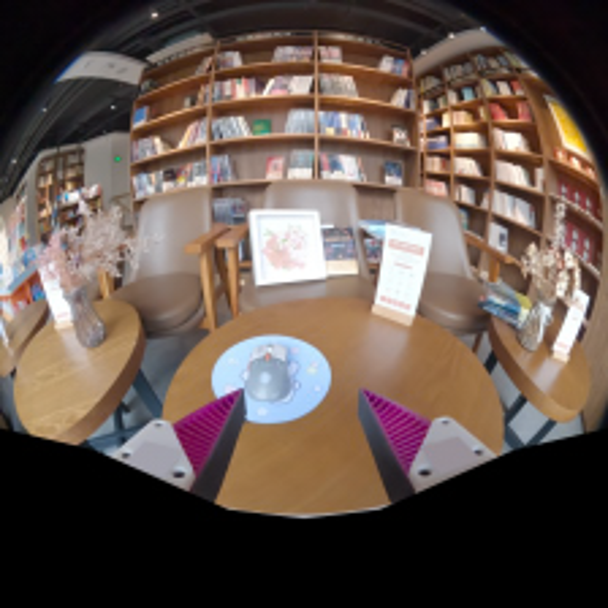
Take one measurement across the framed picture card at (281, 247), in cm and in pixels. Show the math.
True size: about 27.5 cm
Opposite edges: (253, 247), (321, 247)
Size in the image = 321 - 253 = 68 px
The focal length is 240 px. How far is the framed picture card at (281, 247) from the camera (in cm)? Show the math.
Distance = focal length * true size / size in the image = 240 * 27.5 / 68 = 97.1 cm
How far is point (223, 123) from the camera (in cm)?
138.8
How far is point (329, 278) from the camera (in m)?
0.960
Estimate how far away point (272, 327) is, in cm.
51.0
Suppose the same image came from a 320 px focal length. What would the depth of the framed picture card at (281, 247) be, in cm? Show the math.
Distance = focal length * true size / size in the image = 320 * 27.5 / 68 = 129.4 cm
